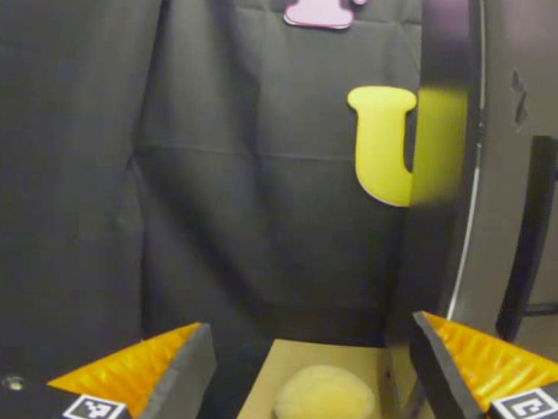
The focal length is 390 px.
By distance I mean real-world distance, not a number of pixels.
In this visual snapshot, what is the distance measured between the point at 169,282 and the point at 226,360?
308 millimetres

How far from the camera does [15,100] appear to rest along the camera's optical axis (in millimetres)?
532

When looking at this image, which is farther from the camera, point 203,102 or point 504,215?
point 203,102

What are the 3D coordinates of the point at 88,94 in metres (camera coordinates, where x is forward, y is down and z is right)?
(0.700, -0.251, -0.407)

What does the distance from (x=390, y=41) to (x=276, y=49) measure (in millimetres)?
302

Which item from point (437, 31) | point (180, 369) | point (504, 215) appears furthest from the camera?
point (437, 31)

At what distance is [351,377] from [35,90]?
90.4 cm

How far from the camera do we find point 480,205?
1.310 feet

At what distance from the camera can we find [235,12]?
2.825 ft

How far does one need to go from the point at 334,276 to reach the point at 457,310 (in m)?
0.536

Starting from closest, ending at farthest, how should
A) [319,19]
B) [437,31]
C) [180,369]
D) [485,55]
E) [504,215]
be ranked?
[180,369] → [504,215] → [485,55] → [437,31] → [319,19]

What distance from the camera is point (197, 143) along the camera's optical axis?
35.52 inches

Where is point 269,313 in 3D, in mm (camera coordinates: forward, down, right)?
(993, 319, -29)

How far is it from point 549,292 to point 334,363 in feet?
2.744

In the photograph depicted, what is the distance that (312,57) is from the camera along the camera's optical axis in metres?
0.879

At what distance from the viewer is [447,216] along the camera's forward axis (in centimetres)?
45.5

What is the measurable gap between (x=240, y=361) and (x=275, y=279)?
1.046ft

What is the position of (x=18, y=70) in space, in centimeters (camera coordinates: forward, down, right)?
(52.0, -24.3, -46.8)

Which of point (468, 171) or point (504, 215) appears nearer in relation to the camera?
point (504, 215)

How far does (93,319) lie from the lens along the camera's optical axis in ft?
2.525

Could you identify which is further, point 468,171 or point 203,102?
point 203,102

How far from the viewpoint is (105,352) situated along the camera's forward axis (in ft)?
2.620

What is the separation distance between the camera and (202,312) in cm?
98.0
